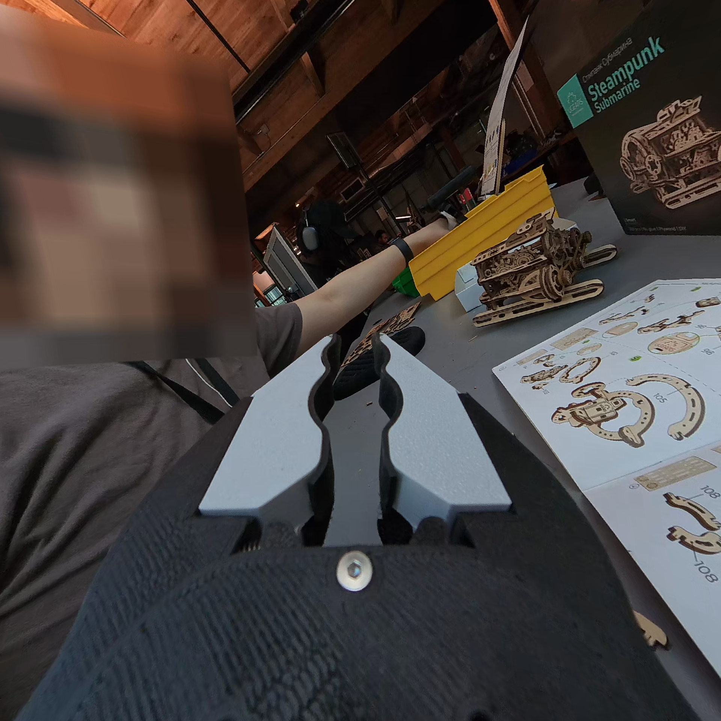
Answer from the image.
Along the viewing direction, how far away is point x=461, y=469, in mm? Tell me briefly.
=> The camera is separated from point x=461, y=469 by 72 mm.
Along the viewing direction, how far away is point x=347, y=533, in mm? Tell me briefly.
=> The camera is separated from point x=347, y=533 by 227 mm.
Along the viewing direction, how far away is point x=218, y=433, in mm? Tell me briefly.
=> The camera is separated from point x=218, y=433 by 81 mm.
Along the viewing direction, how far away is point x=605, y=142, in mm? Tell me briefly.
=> The camera is separated from point x=605, y=142 by 288 mm.
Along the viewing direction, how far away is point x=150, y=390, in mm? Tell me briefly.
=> The camera is separated from point x=150, y=390 by 331 mm.
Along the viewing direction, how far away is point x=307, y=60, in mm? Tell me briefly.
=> The camera is separated from point x=307, y=60 by 3561 mm.
